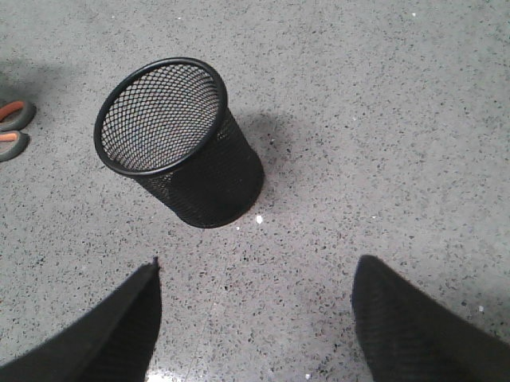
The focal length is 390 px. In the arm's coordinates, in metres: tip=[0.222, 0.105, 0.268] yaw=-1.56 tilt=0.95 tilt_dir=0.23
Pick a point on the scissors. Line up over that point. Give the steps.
Scissors: pixel (17, 114)
Where the gripper would land: (335, 356)
Gap right in the image ≈ -0.309 m
Gap up in the image ≈ 0.264 m
Image right, in the arm's axes = (cos(yaw), sin(yaw)) = (cos(-1.56), sin(-1.56)) = (0.011, -1.000)
Image up, in the arm's axes = (-sin(yaw), cos(yaw)) = (1.000, 0.011)
Move = gap right × image right + gap up × image up = -0.309 × (0.011, -1.000) + 0.264 × (1.000, 0.011) = (0.261, 0.312) m
Target = tip + move = (0.222, 0.105) + (0.261, 0.312) = (0.483, 0.417) m
Distance to move = √(0.261² + 0.312²) = 0.407 m
Lined up before the move (within 0.02 m)? 0.407 ≥ 0.02, so no
